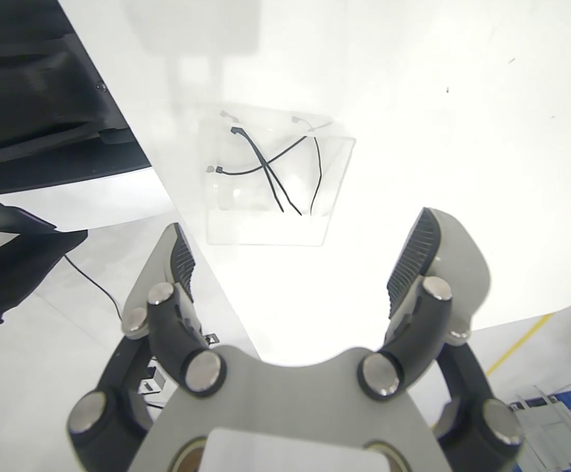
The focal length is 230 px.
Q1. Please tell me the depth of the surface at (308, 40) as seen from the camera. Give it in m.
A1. About 0.130 m

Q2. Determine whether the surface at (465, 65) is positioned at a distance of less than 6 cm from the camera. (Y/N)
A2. N

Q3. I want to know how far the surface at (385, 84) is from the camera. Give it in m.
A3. About 0.151 m

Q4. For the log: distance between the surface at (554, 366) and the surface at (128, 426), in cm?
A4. About 439.3 cm

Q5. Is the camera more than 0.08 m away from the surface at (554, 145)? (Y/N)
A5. Y

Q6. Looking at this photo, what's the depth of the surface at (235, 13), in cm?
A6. About 12.0 cm

